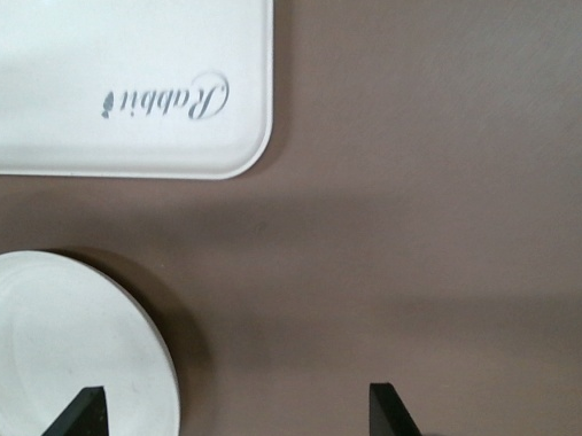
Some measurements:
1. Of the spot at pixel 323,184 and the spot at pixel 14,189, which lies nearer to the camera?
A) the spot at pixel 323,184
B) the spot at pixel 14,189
A
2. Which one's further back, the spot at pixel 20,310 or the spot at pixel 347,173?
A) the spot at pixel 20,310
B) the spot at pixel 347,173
A
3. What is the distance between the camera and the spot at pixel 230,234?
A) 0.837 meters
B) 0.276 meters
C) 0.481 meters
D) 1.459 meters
B
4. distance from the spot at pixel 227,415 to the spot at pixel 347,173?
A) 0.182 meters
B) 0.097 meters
A
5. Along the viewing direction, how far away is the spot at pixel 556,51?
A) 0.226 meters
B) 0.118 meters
A
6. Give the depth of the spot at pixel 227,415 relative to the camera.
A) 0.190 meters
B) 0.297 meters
B
